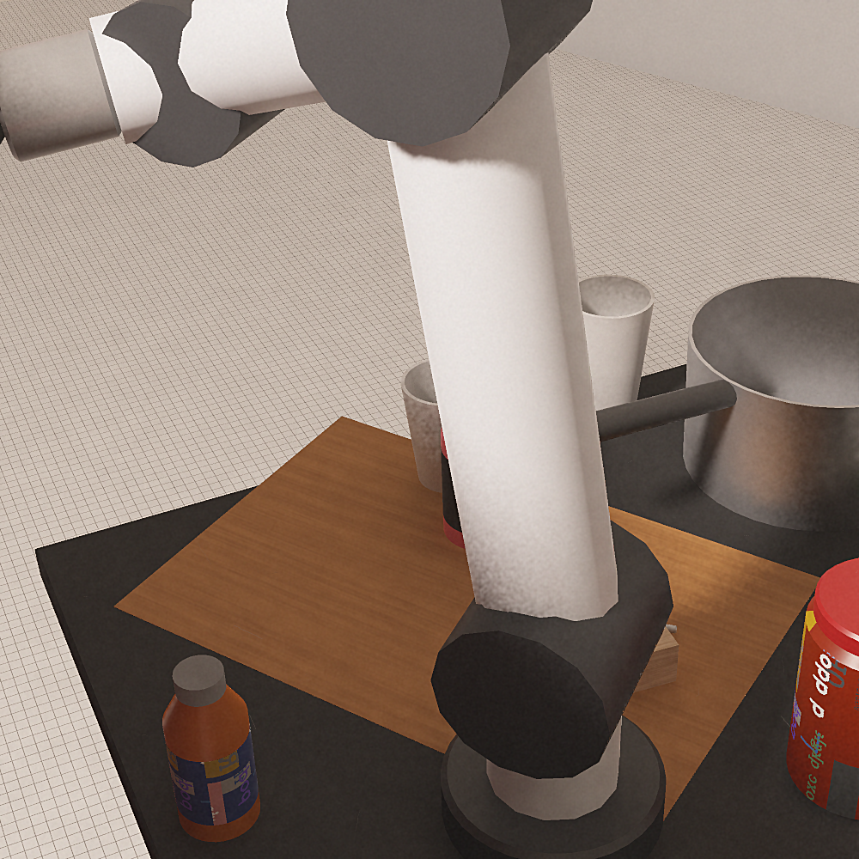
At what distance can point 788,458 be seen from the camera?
3.759 ft

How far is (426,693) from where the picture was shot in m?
1.045

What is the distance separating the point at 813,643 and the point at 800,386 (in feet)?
1.542

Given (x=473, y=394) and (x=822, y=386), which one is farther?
(x=822, y=386)

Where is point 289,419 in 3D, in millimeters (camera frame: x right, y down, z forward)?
(-275, -19, 3033)

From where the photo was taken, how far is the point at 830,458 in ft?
3.731

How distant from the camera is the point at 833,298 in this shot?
4.191 feet

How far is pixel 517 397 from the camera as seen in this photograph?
75.3 centimetres

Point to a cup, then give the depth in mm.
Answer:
(616, 335), 1246 mm

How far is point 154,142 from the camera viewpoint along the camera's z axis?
96.2 centimetres

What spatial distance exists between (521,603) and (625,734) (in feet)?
0.610

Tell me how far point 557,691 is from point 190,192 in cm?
324.8

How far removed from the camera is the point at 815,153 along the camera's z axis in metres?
3.987

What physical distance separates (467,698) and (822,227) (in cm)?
300.2

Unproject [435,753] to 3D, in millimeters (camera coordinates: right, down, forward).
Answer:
(4, 210, 999)

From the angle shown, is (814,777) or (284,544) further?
(284,544)

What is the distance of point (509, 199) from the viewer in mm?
702

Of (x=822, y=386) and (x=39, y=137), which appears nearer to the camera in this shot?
(x=39, y=137)
